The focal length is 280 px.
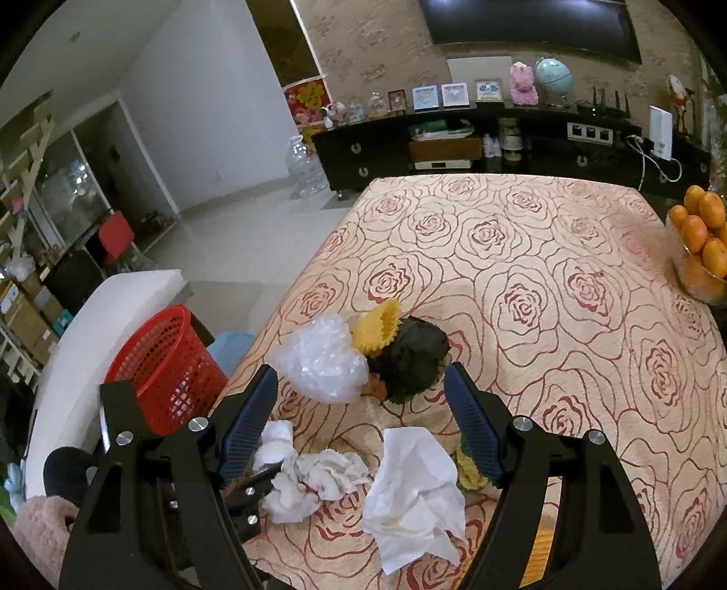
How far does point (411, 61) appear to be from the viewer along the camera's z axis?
3.842ft

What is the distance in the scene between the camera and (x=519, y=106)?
856mm

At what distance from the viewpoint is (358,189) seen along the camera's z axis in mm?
1592

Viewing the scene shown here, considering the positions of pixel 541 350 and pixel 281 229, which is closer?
pixel 541 350

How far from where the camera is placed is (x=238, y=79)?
61.10 inches

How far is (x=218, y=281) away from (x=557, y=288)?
153.7 centimetres

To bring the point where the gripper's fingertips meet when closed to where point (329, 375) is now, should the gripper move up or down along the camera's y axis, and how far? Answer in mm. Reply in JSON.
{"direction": "down", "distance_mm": 27}

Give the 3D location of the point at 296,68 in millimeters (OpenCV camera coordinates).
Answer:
(-436, -1560, 1379)

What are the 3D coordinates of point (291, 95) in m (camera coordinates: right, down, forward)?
(-0.489, -1.435, 1.546)

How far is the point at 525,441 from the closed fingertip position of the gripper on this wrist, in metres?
0.081

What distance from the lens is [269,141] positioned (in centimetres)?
195.6

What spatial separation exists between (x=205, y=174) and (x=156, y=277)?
2.525 metres

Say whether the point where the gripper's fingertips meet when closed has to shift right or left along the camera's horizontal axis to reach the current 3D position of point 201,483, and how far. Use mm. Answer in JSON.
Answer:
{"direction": "left", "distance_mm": 39}

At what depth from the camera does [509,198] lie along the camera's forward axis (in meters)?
0.435

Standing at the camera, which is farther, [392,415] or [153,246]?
[153,246]

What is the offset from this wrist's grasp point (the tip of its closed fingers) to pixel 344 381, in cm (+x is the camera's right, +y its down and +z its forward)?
(-1.4, 2.9, 8.9)

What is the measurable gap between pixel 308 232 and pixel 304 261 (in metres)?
0.269

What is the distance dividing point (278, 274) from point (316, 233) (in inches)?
12.51

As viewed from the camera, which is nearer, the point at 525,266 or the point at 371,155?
the point at 525,266

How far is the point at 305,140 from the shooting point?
70.72 inches

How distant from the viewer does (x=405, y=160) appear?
1290 millimetres

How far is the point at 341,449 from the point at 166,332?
1.232 feet

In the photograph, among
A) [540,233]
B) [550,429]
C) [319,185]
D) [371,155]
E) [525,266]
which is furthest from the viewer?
[319,185]

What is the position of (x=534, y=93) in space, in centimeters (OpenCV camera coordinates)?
(76.0, -90.2, 79.6)

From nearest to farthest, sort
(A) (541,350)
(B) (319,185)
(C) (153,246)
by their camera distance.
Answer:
(A) (541,350) → (B) (319,185) → (C) (153,246)

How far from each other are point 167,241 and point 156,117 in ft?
4.983

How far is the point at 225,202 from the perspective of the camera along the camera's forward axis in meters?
2.582
